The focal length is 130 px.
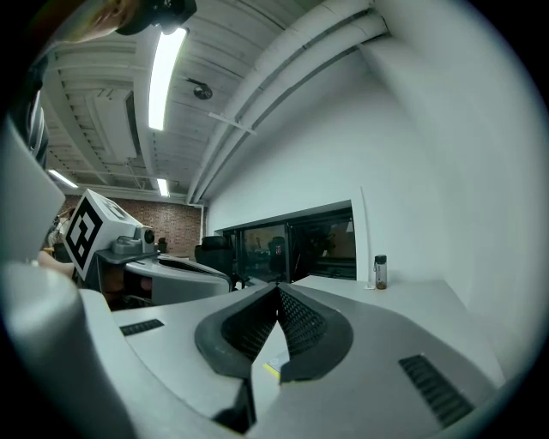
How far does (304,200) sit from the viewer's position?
121.9 cm

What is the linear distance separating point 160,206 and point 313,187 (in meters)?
4.447

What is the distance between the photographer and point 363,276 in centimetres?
76.3

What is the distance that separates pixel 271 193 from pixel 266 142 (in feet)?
2.853

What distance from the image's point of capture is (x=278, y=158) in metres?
1.561

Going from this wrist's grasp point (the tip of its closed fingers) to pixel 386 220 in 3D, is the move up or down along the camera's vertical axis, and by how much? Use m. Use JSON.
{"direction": "up", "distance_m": 0.045}

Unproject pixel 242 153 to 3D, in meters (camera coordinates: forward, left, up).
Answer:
(2.185, 0.640, 1.222)

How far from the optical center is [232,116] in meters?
1.121

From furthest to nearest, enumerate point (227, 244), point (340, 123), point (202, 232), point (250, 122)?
1. point (202, 232)
2. point (227, 244)
3. point (250, 122)
4. point (340, 123)

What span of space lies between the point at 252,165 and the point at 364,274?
208.4 centimetres

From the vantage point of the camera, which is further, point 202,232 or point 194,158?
point 202,232

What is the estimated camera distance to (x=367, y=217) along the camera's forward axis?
805 mm

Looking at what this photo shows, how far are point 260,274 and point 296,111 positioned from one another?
2.636 m

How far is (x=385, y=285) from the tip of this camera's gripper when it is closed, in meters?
0.844

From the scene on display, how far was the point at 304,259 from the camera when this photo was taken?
1.748 meters

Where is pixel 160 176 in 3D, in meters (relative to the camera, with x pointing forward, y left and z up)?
(2.791, 3.233, 1.207)

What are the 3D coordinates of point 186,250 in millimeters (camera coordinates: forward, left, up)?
(3514, 2828, -976)

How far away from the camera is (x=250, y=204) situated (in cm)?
196.7

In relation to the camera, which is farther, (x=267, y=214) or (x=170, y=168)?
(x=170, y=168)

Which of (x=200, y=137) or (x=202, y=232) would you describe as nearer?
(x=200, y=137)

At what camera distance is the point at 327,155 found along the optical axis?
3.511 feet

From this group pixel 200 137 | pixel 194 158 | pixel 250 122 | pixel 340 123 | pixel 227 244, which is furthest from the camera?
pixel 194 158

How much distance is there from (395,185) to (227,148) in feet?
6.486

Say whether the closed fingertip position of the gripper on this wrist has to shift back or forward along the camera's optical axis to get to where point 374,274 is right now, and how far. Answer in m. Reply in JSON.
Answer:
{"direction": "forward", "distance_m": 0.618}

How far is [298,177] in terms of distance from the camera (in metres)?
1.299

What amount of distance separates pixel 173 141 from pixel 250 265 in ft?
9.382

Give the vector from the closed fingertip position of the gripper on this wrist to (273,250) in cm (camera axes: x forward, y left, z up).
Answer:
(194.8, 5.8, -45.1)
